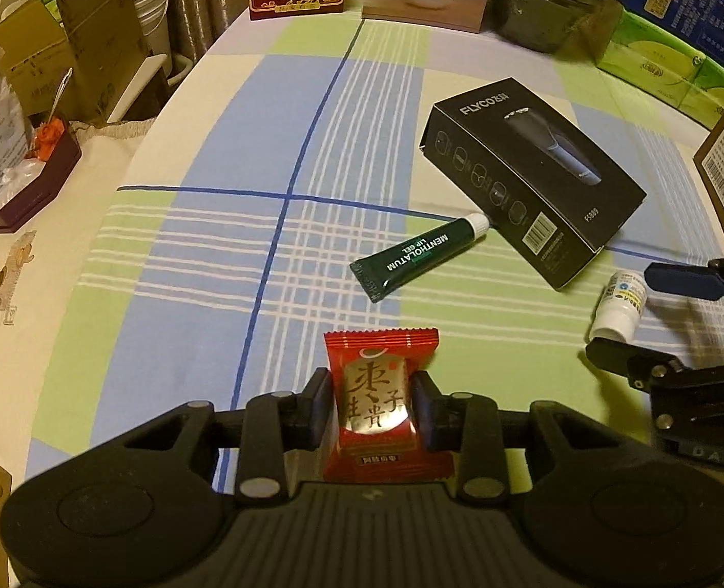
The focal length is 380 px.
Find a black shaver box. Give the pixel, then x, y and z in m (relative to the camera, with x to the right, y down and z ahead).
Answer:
[534,180], at (0.089, -0.059, 0.177)

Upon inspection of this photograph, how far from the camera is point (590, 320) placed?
0.191 meters

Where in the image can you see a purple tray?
(26,185)

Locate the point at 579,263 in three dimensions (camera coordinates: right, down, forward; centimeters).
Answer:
(11.1, -1.6, 17.3)

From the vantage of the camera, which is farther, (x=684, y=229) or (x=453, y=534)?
(x=684, y=229)

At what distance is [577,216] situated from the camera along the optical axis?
0.168 meters

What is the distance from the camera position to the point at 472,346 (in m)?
0.182

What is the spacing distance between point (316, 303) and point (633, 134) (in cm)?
34.0

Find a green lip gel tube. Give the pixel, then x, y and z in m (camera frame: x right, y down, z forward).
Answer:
[418, 260], at (0.029, -0.017, 0.194)

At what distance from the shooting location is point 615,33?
0.284 meters

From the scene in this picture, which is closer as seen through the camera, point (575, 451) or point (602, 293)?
point (575, 451)

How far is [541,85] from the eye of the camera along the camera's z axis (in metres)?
0.298

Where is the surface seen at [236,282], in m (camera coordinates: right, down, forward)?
(-0.065, -0.006, 0.192)

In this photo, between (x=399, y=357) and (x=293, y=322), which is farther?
(x=293, y=322)

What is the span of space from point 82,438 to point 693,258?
0.422 meters

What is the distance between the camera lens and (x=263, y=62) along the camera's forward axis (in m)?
0.286

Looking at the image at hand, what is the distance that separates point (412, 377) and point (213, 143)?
206 millimetres

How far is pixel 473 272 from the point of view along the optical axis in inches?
7.95

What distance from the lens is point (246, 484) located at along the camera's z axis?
0.062m

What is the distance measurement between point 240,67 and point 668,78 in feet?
1.584
